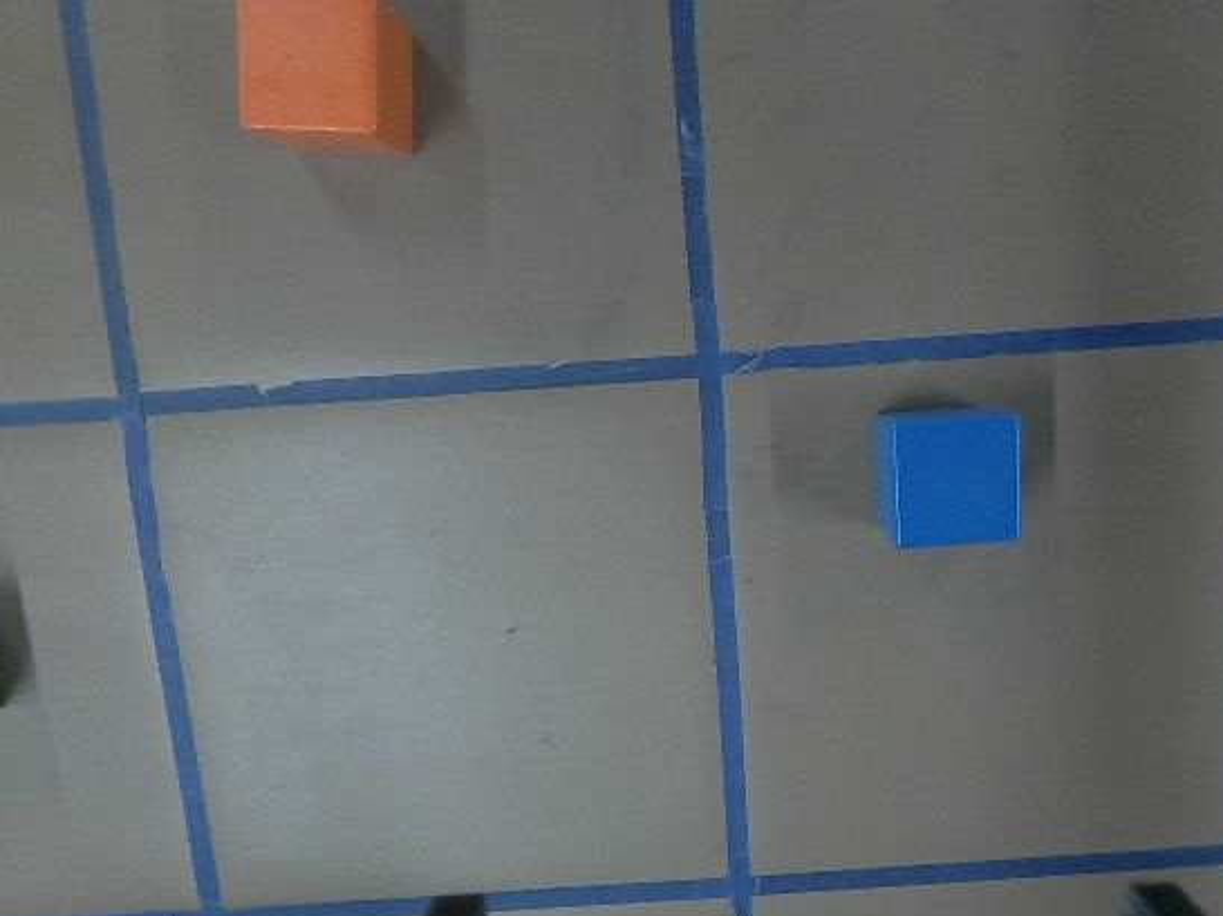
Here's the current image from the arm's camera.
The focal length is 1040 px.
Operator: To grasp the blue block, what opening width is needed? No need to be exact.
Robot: 6 cm.
